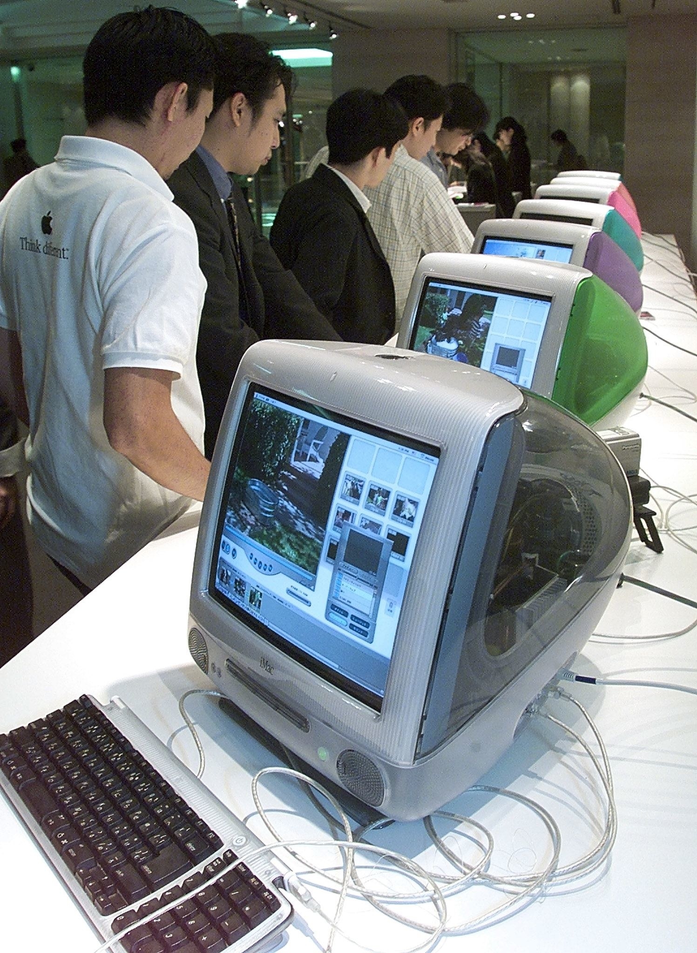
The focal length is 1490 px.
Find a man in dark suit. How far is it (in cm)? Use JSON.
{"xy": [231, 222], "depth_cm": 235.2}
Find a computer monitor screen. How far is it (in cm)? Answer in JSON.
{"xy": [320, 537], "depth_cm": 123.2}
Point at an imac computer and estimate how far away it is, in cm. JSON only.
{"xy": [399, 562], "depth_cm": 116.5}
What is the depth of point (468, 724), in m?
1.187
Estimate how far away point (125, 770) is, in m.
1.247
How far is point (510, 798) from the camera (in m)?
1.252
